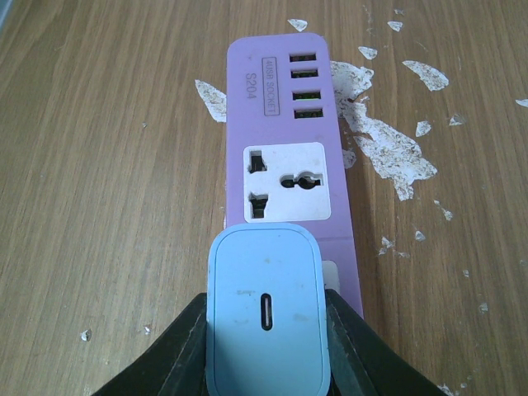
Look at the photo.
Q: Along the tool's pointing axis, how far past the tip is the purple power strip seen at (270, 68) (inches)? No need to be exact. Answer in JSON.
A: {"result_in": 4}
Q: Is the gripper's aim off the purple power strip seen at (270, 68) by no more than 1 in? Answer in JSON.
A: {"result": false}
